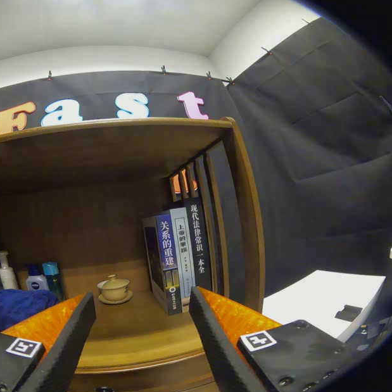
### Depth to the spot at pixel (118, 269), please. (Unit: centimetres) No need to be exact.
53

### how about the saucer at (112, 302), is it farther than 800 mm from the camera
no

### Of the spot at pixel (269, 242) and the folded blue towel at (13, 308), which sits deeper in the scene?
spot at pixel (269, 242)

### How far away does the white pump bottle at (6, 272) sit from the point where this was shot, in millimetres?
335

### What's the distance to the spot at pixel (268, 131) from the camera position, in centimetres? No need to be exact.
129

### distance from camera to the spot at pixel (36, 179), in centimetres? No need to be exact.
38

